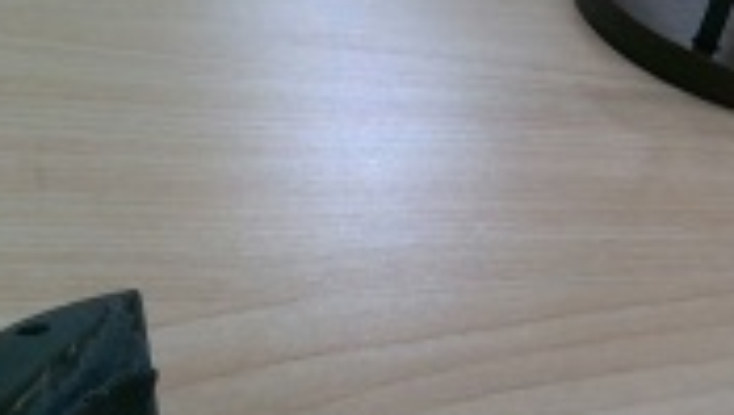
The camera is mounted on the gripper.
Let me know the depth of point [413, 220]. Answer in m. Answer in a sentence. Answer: Point [413, 220] is at a depth of 0.194 metres.
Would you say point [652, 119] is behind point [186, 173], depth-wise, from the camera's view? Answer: Yes.
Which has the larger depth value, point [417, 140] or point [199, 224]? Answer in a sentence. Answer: From the camera's viewpoint, the farther of point [417, 140] and point [199, 224] is point [417, 140].
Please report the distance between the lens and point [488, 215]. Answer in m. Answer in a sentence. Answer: Point [488, 215] appears at a camera distance of 0.199 metres.
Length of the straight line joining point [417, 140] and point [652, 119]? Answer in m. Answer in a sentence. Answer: Measured in 3D, the distance from point [417, 140] to point [652, 119] is 0.070 metres.
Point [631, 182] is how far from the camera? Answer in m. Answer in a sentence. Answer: The scene depth at point [631, 182] is 0.219 metres.
